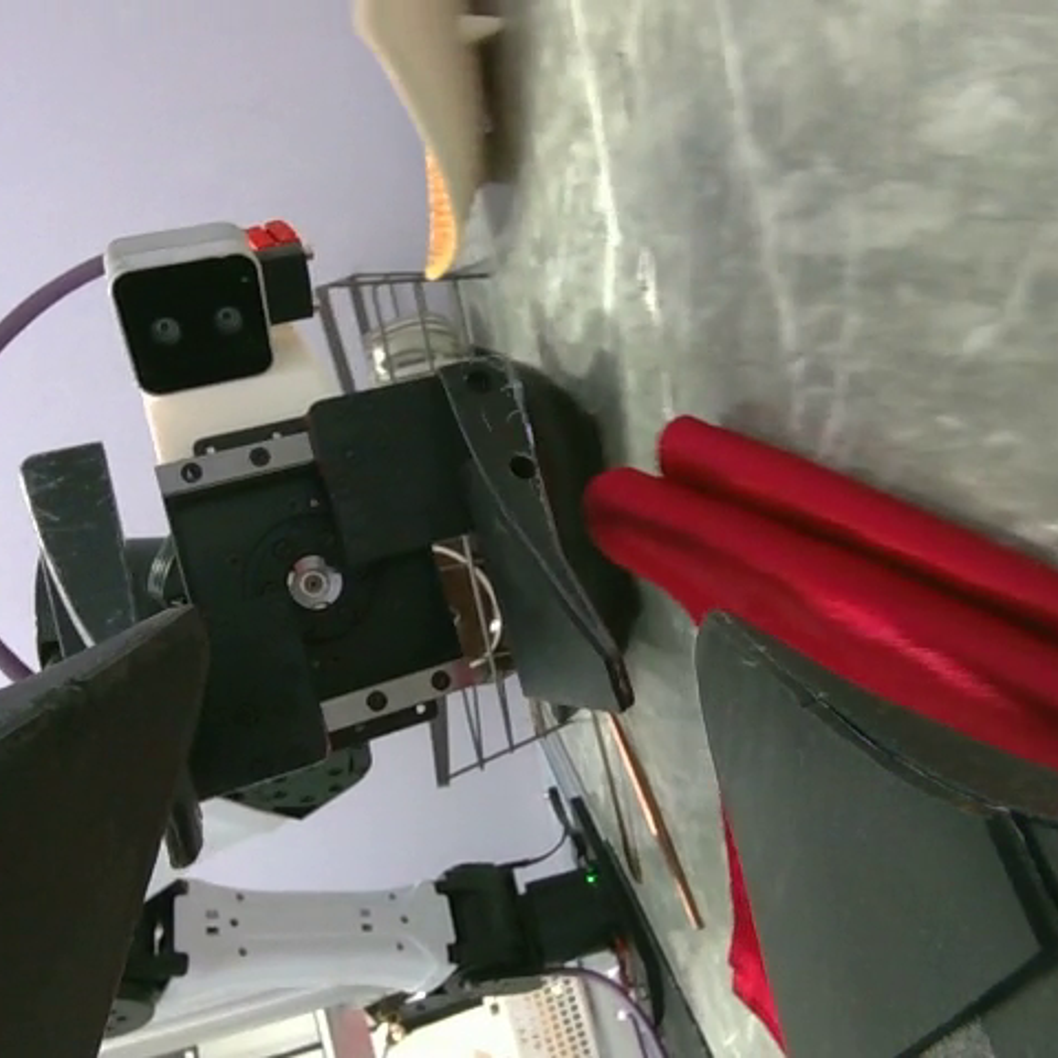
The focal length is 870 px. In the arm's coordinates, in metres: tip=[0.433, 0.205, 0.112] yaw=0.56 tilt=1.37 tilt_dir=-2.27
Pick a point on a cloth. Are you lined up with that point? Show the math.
Cloth: at (924, 611)
Spot straight below the gripper: (954, 525)
Offset right in the image ≈ 0.013 m (measured parallel to the ground, though from here the point appears left of the landing spot)
Offset up in the image ≈ -0.006 m
Image right, in the arm's axes = (cos(yaw), sin(yaw)) = (cos(0.56), sin(0.56)) = (0.847, 0.531)
Image up, in the arm's axes = (-sin(yaw), cos(yaw)) = (-0.531, 0.847)
Move = offset right × image right + offset up × image up = 0.013 × (0.847, 0.531) + (-0.006) × (-0.531, 0.847) = (0.014, 0.002) m
New position = tip + move = (0.433, 0.205) + (0.014, 0.002) = (0.447, 0.207) m
Distance to move = √(0.014² + 0.002²) = 0.014 m
Lined up (within 0.02 m)? 0.014 < 0.02, so yes
